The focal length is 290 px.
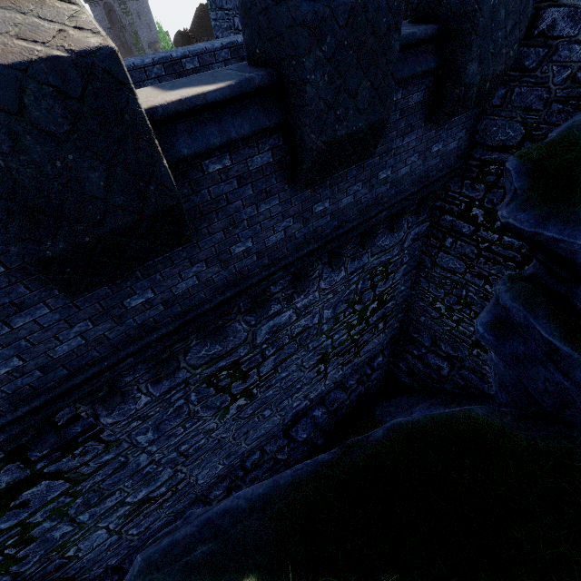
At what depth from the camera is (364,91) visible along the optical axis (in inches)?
133

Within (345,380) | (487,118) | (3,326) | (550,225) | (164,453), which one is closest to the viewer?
(3,326)

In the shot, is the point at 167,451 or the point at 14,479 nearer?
the point at 14,479

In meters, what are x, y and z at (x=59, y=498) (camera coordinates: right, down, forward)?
(-4.39, 3.96, 5.52)

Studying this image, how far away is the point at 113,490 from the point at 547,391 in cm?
818

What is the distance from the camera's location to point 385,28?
311 centimetres

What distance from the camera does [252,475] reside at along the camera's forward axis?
10031 millimetres

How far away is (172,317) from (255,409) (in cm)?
519

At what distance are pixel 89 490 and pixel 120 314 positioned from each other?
4.81 metres

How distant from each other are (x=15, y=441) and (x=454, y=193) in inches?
383

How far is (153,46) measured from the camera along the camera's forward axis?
74125 millimetres

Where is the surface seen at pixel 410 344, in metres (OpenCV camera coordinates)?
(4.83, 2.17, 11.67)

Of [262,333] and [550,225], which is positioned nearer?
[550,225]

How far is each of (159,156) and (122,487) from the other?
24.2 feet

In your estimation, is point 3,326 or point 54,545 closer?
point 3,326

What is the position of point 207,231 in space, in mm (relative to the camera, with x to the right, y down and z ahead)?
(-1070, -766, 3742)

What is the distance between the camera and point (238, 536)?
290 cm

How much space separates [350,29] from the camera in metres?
2.89

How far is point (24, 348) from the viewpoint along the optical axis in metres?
3.19

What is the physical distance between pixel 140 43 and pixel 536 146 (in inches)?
3822

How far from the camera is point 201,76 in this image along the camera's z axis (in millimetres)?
3441

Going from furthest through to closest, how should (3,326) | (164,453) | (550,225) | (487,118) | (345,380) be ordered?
(345,380) > (164,453) > (487,118) > (550,225) > (3,326)

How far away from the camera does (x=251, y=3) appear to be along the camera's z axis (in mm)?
3037
